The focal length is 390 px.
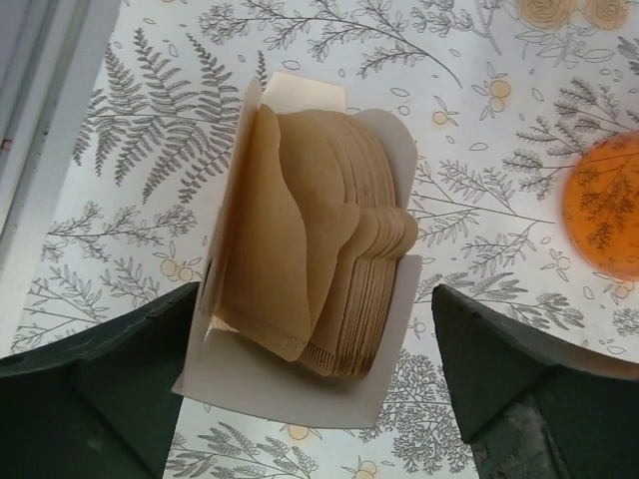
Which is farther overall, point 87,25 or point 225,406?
point 87,25

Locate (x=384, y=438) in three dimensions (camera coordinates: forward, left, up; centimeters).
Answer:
(22.6, -3.7, -11.4)

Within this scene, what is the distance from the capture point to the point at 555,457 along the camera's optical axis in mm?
72

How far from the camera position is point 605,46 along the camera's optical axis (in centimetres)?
24.3

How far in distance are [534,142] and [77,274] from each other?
283 mm

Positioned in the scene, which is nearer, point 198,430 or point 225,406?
point 225,406

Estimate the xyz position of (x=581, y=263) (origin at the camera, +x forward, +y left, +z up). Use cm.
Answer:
(23.7, -16.0, -1.3)

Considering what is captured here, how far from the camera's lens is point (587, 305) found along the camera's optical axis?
23.6 cm

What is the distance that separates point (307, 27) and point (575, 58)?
0.169 metres

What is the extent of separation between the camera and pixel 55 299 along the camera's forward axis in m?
0.219

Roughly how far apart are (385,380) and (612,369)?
0.057m

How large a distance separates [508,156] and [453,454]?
0.598ft

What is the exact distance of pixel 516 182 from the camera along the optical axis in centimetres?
23.7

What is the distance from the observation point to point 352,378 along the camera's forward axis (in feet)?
0.390

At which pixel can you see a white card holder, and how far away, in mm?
(291, 390), 116 mm

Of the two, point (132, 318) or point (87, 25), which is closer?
point (132, 318)

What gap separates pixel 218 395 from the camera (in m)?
0.103

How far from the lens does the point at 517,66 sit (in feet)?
0.785
